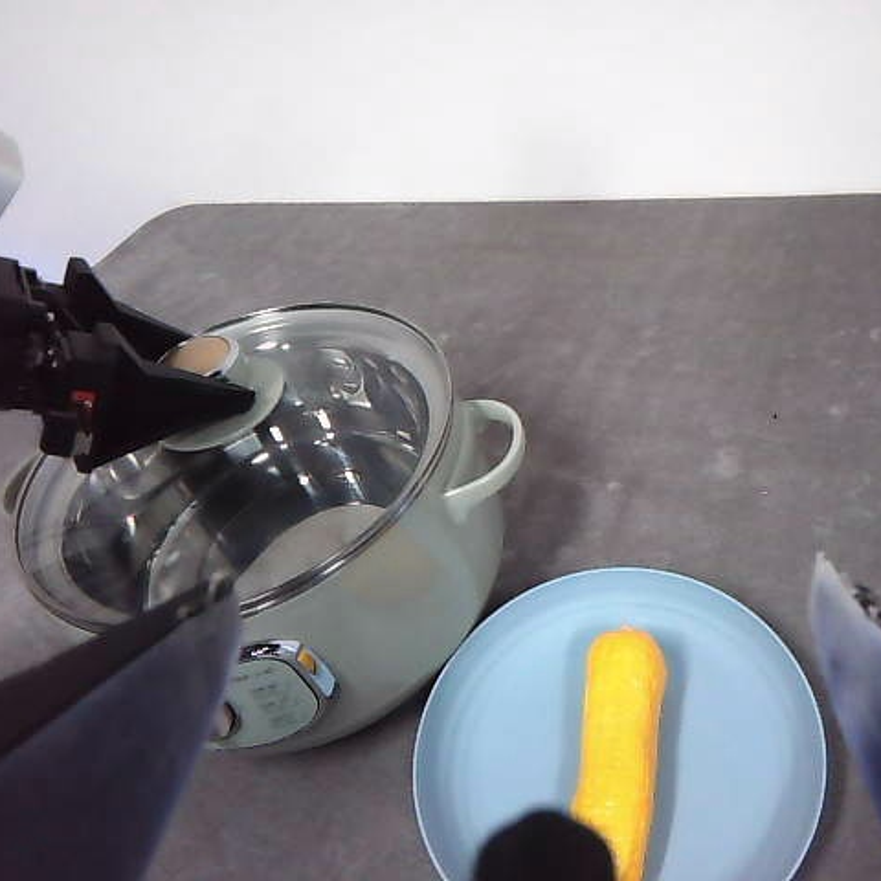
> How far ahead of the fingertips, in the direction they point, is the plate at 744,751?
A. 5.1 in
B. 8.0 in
B. 8.0 in
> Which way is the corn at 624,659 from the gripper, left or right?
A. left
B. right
B. right
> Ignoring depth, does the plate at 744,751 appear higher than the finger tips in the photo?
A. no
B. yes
A. no
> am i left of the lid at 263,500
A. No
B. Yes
A. No
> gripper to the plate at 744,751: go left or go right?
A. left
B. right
B. right
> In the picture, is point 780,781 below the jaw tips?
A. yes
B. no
A. yes
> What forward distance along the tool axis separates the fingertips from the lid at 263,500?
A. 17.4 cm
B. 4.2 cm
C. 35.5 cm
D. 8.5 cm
C. 35.5 cm
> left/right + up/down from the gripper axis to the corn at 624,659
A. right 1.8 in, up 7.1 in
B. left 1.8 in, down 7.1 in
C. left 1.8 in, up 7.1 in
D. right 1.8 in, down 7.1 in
D. right 1.8 in, down 7.1 in
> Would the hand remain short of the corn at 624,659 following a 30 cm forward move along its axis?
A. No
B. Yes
A. No
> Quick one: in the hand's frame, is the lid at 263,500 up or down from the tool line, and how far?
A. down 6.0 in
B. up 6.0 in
A. down 6.0 in
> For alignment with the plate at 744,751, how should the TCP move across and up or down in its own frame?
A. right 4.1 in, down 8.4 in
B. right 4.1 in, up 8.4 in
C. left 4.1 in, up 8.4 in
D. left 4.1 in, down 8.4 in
A. right 4.1 in, down 8.4 in
